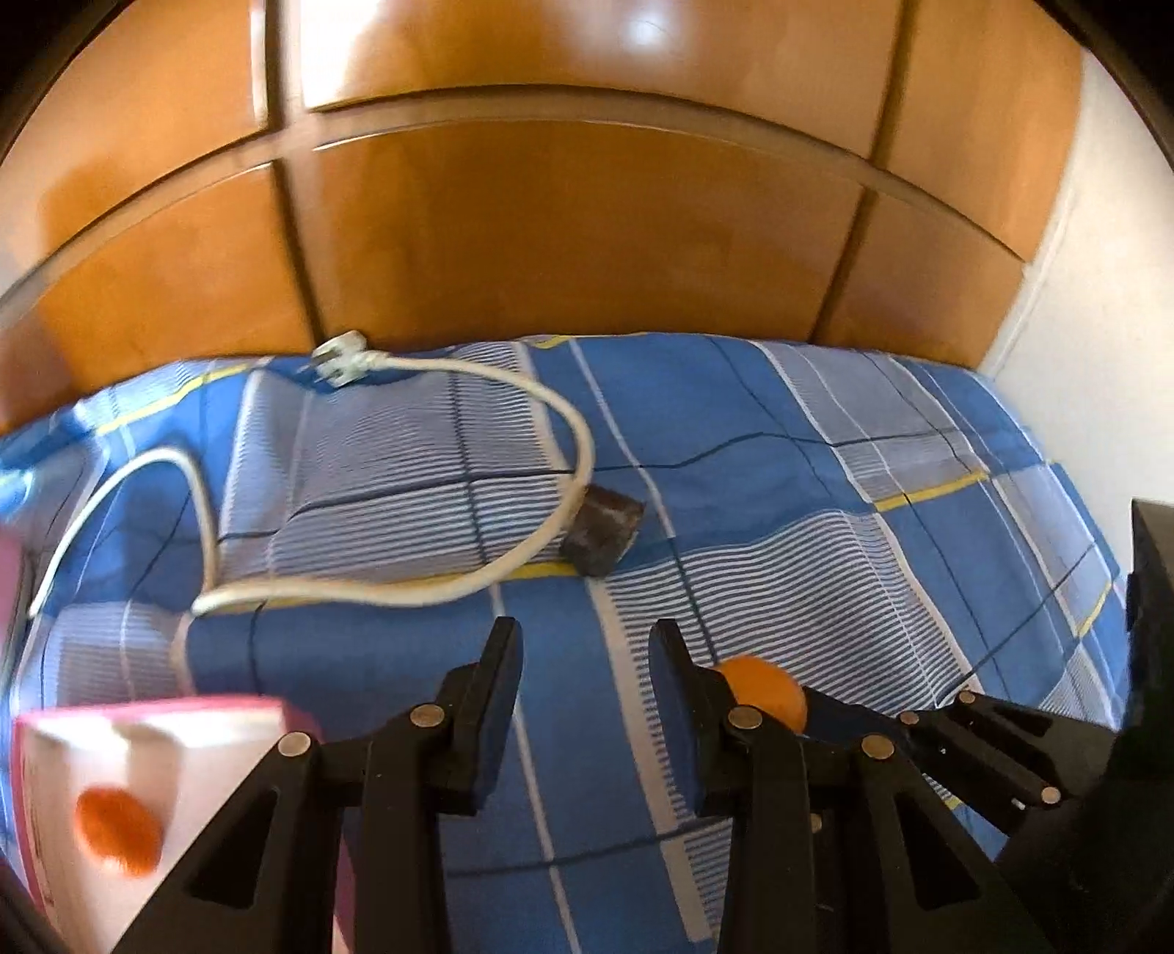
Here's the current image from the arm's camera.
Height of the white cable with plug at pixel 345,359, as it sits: 1 in
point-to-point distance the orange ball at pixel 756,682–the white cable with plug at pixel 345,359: 10 in
